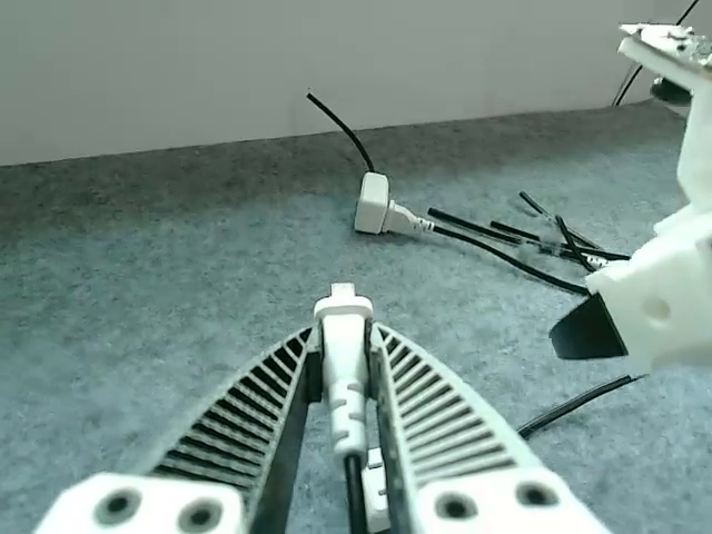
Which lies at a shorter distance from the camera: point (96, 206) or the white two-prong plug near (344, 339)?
the white two-prong plug near (344, 339)
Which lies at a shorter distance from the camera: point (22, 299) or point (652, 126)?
point (22, 299)
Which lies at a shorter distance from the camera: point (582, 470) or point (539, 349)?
point (582, 470)
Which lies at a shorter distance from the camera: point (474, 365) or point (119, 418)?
point (119, 418)
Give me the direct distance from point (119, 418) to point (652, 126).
708 mm
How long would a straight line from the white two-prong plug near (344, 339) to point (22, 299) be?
271 mm
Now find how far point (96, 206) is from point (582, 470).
379 mm
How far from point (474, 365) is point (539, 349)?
47 mm
